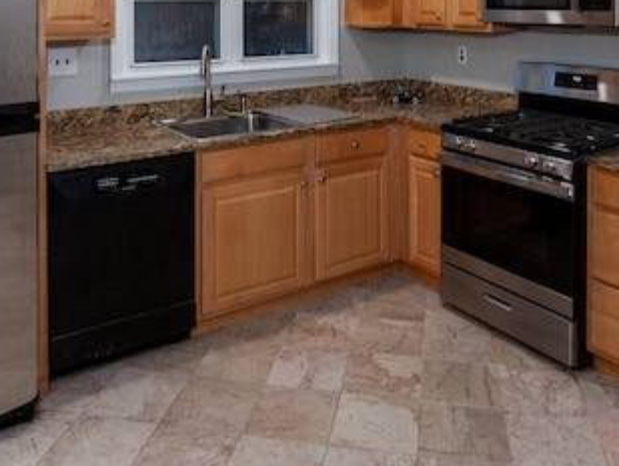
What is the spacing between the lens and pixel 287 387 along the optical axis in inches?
130

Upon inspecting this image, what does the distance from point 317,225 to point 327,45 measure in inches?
49.1

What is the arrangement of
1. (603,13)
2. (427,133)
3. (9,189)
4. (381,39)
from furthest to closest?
(381,39), (427,133), (603,13), (9,189)

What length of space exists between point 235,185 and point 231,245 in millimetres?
273

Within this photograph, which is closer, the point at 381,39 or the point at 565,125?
the point at 565,125

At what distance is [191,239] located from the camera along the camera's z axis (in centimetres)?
363

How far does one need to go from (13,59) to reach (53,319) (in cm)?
105

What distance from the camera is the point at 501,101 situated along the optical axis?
439 centimetres

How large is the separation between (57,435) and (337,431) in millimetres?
964

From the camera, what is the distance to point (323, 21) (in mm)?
4728

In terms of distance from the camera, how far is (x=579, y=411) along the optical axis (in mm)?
3051

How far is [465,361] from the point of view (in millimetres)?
3508

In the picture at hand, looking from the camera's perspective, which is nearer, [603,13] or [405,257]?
[603,13]

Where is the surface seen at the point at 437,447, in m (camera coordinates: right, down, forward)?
(0.43, 0.71, 2.83)

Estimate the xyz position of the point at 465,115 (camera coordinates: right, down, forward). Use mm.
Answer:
(830, -628, 4380)

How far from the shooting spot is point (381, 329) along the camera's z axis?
3871 mm

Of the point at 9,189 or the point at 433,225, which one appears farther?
the point at 433,225

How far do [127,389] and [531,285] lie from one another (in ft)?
5.52

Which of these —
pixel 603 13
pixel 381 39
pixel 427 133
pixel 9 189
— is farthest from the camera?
pixel 381 39

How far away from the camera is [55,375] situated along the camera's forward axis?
3349 millimetres

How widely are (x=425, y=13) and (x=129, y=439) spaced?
2658 mm

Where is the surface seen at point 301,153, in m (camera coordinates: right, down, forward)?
(-0.04, -0.38, 3.94)

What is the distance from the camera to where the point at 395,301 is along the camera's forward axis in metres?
4.21
